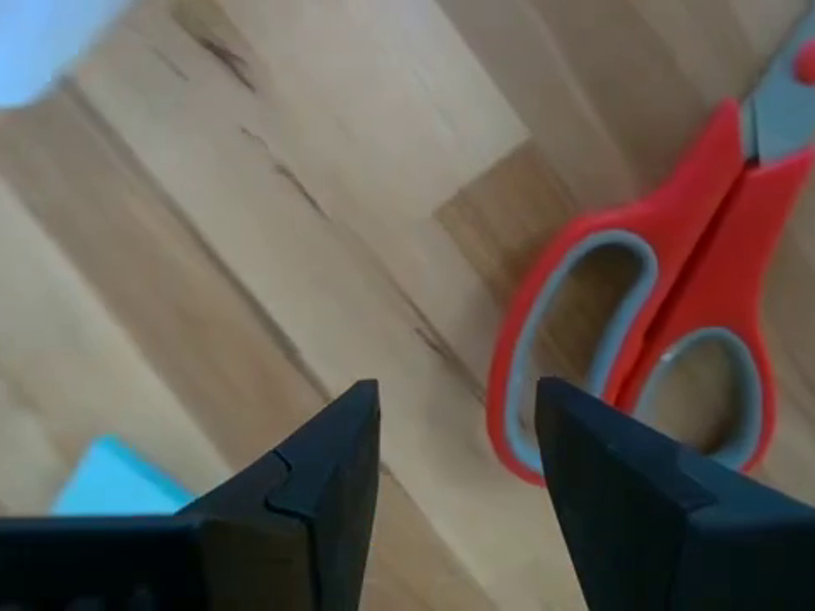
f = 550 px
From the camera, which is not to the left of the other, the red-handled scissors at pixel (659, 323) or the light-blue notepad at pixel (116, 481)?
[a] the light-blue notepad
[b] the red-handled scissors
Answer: [b]
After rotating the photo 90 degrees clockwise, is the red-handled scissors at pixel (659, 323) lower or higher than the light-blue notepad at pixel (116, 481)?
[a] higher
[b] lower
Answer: [b]
